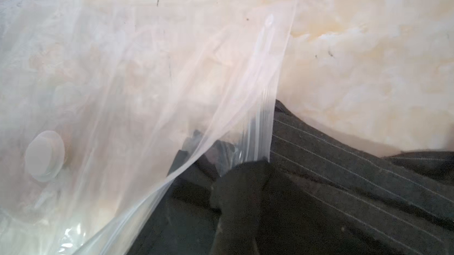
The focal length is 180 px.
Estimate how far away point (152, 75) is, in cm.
20.7
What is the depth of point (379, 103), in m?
0.15
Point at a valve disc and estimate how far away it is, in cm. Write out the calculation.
Position in the image: (45, 156)
Edges: (30, 174), (61, 138)
Apparent size = sqrt((61 - 30)^2 + (174 - 138)^2) = 48 px
Physical size ≈ 6.1 cm
Distance = focal length * physical size / apparent size = 180 * 6.1 / 48 = 22.9 cm
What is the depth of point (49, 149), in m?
0.23
